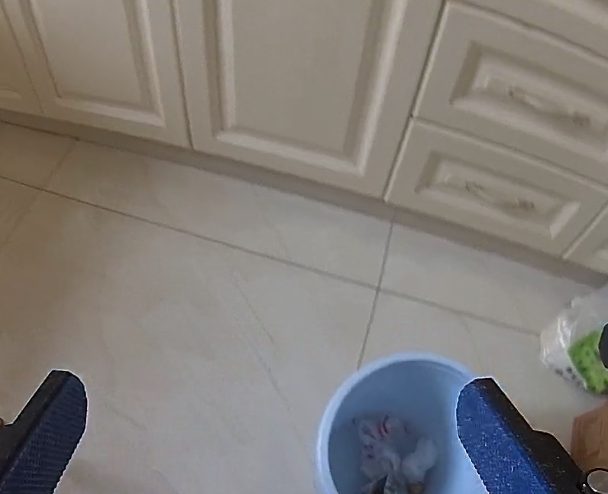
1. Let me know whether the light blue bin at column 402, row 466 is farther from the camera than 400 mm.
Yep
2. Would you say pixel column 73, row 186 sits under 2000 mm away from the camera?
Yep
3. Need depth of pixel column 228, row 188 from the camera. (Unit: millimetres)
I'd estimate 1054 mm.
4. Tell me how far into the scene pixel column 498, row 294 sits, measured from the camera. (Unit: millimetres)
Looks like 966 mm.
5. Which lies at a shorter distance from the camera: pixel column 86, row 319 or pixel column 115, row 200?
The closer one is pixel column 86, row 319.
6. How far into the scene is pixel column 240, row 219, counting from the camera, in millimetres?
Roughly 1014 mm.
